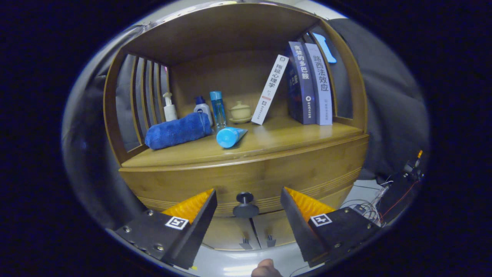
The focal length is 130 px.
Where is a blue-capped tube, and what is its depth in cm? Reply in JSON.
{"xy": [230, 136], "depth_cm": 18.3}
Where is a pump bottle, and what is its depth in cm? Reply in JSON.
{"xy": [169, 108], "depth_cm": 37.2}
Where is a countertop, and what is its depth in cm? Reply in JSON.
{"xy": [276, 140], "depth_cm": 20.6}
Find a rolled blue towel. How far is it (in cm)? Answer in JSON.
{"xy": [177, 130], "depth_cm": 25.1}
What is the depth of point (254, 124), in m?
0.366
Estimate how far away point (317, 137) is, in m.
0.188
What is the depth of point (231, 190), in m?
0.177
